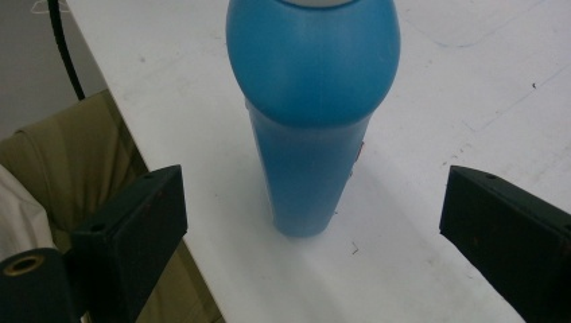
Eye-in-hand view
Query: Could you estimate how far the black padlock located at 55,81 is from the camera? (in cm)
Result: Not found
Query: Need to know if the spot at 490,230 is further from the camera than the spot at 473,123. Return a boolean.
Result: False
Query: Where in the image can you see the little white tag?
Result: No little white tag in view
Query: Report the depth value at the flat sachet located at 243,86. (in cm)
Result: Not found
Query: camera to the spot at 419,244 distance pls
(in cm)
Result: 21.7 cm
